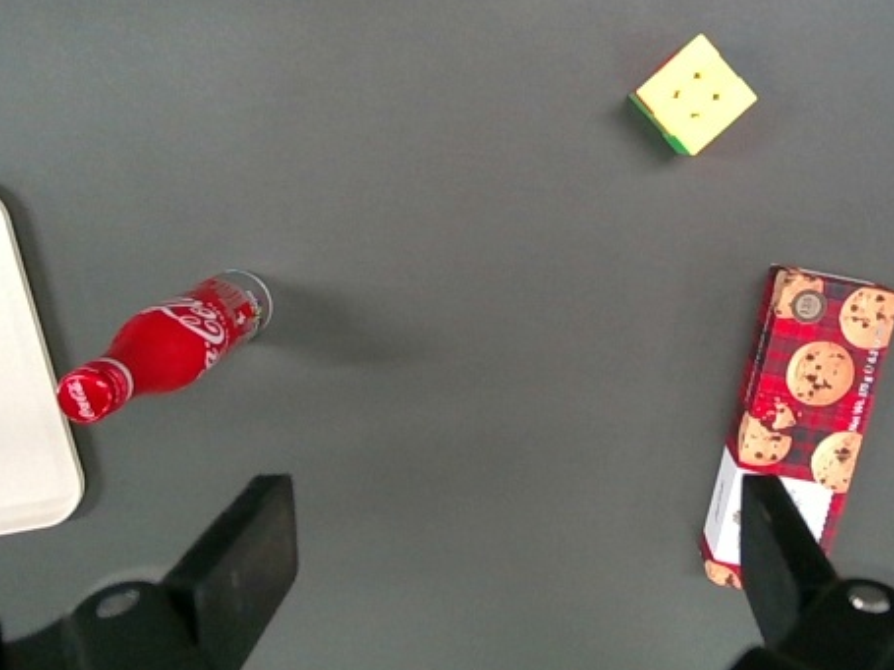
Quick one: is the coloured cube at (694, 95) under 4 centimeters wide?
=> no
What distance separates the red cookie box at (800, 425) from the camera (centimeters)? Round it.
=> 54 centimeters
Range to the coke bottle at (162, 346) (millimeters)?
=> 434 millimeters
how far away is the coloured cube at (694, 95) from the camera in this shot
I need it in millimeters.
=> 490 millimeters
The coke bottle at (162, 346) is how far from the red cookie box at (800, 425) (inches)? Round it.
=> 17 inches
